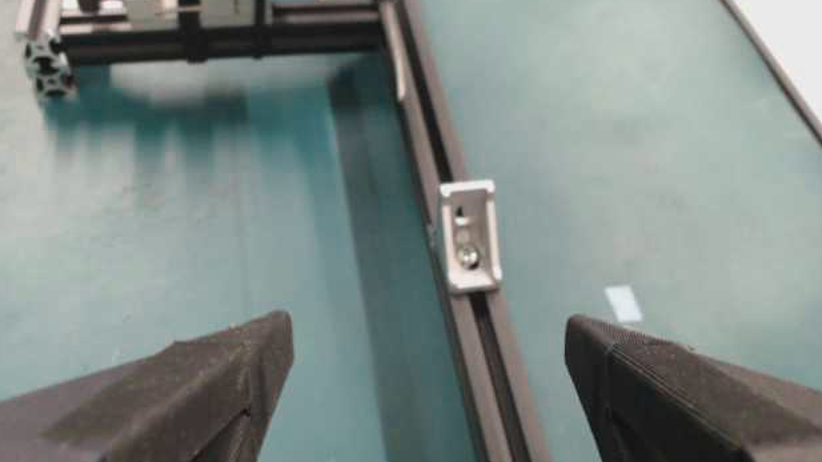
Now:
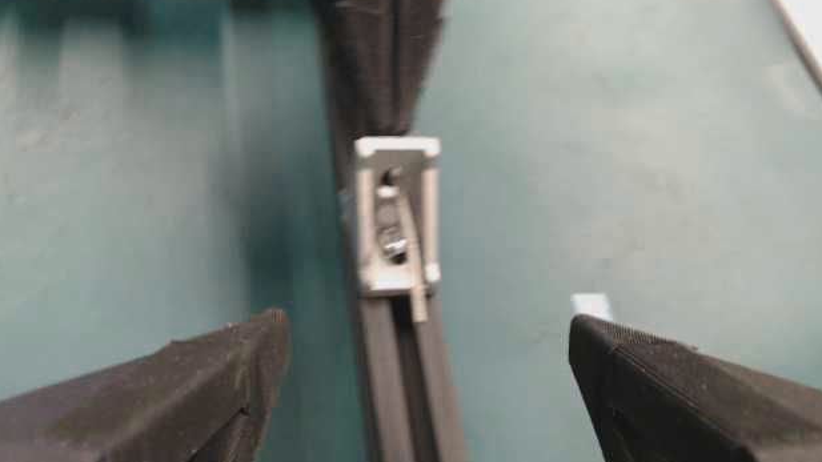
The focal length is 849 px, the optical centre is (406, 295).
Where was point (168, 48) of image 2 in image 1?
[288, 134]
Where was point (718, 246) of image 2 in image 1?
[718, 244]
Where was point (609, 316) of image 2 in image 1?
[633, 305]
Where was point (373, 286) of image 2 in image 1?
[457, 286]
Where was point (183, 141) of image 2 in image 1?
[307, 201]
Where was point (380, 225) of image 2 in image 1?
[458, 244]
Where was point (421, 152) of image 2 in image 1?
[485, 190]
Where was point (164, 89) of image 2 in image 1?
[289, 165]
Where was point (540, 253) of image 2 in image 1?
[578, 260]
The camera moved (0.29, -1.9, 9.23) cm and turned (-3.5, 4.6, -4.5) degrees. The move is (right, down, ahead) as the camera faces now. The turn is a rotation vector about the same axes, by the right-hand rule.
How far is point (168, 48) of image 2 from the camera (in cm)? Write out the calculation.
In image 1: (288, 134)
Lens distortion: small
Corrected for the turn = (288, 134) rotated by (3.5, -4.6, 4.5) degrees = (231, 65)
Shift in x = 231 − 168 = 63 px
Pixels from centre = 231 − 406 = -175 px
Depth = (focal length × move right − pixels from centre × move ahead) / shift = (849 × 0.29 − (-175) × 9.23) / 63 = (246.21 − (-1615.25)) / 63 = 1861.46 / 63 = 29.5 cm
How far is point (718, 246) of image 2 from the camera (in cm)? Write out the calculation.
In image 1: (718, 244)
Lens distortion: small
Corrected for the turn = (718, 244) rotated by (3.5, -4.6, 4.5) degrees = (649, 215)
Shift in x = 649 − 718 = -69 px
Pixels from centre = 649 − 406 = 243 px
Depth = (focal length × move right − pixels from centre × move ahead) / shift = (849 × 0.29 − 243 × 9.23) / (-69) = (246.21 − 2242.89) / (-69) = -1996.68 / (-69) = 28.9 cm
